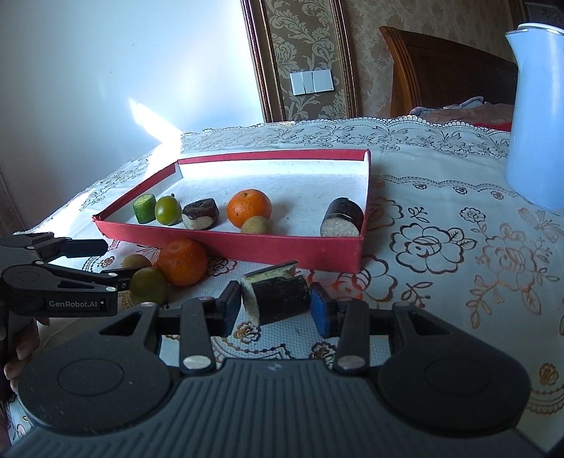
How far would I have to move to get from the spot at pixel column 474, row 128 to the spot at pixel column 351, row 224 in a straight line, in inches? 19.9 in
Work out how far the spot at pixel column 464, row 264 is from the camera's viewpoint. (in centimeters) 16.4 cm
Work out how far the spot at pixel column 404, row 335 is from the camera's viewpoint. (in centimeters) 6.3 cm
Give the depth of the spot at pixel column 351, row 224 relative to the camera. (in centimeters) 19.1 cm
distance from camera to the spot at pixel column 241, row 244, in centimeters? 20.4 cm
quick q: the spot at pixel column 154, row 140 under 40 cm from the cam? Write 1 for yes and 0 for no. 0
